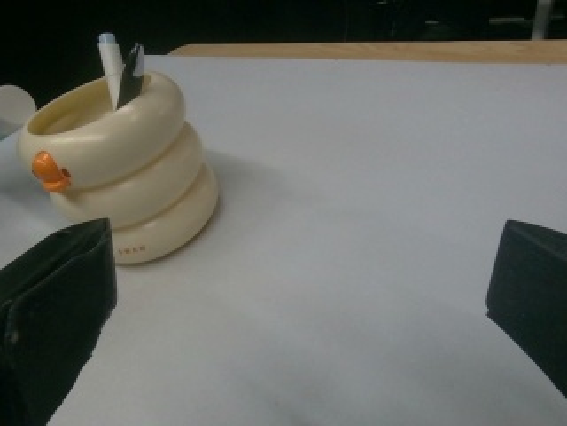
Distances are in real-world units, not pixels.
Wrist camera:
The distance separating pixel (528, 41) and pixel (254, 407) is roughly 17.4 in.
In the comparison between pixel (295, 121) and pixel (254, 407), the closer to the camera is pixel (254, 407).
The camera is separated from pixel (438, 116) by 12.1 in.
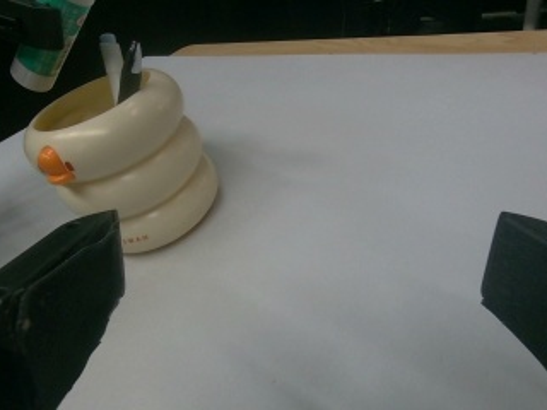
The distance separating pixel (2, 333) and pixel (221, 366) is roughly 5.5 in.
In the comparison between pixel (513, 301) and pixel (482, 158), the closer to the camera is pixel (513, 301).
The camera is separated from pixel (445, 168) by 9.6 in.
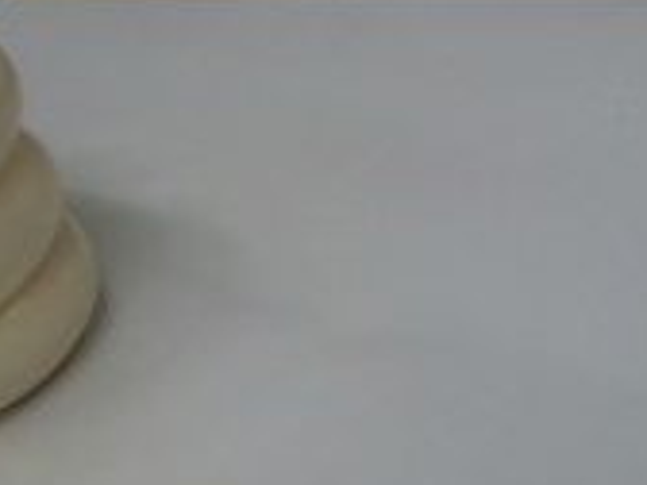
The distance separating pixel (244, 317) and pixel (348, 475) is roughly 2.8 in.
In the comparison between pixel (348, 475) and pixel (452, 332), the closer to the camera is pixel (348, 475).
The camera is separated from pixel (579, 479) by 7.6 in.
